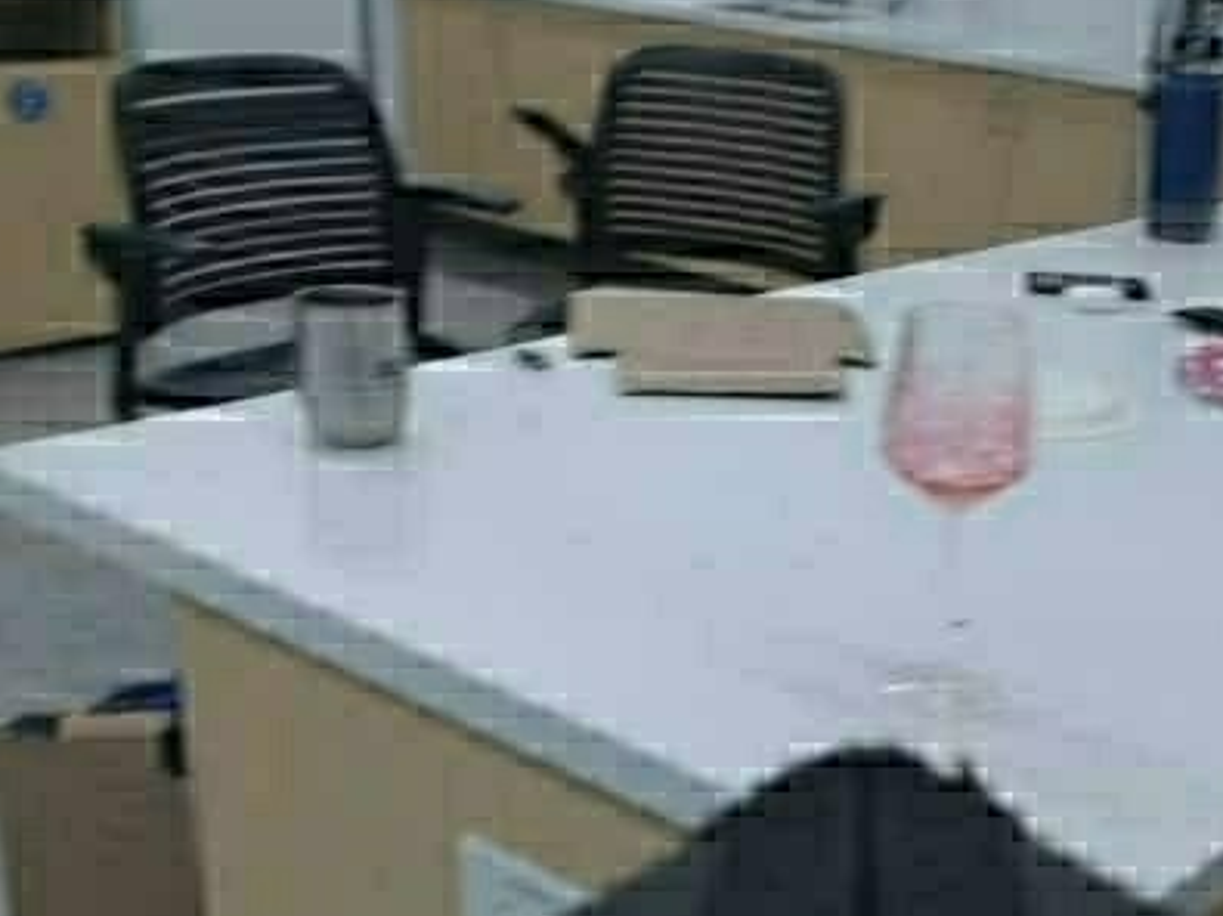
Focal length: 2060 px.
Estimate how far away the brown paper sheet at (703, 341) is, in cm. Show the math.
True span ≈ 24.2 cm
Endpoints: (570, 339), (858, 344)
Apparent span = √((858 - 570)² + (344 - 339)²) = 288 px
Depth = focal length × true span / apparent span = 2060 × 24.2 / 288 = 173.1 cm
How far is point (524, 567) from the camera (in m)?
1.246
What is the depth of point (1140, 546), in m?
1.358
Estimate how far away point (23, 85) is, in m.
4.326
